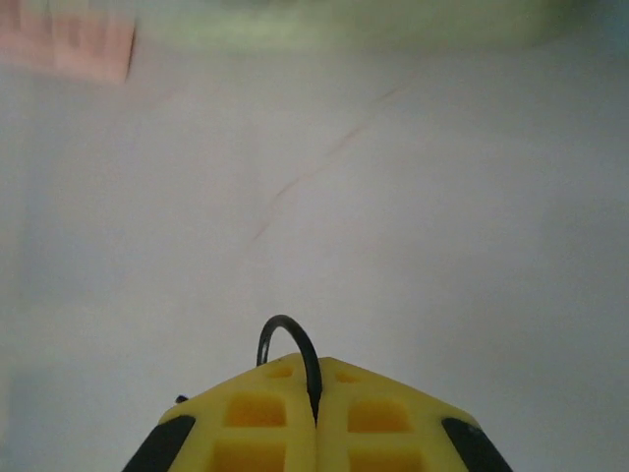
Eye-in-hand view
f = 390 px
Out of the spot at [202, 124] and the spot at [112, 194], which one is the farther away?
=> The spot at [112, 194]
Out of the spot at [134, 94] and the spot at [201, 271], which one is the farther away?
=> The spot at [134, 94]
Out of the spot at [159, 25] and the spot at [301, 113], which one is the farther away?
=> The spot at [159, 25]
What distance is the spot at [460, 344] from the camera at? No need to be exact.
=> 145 millimetres
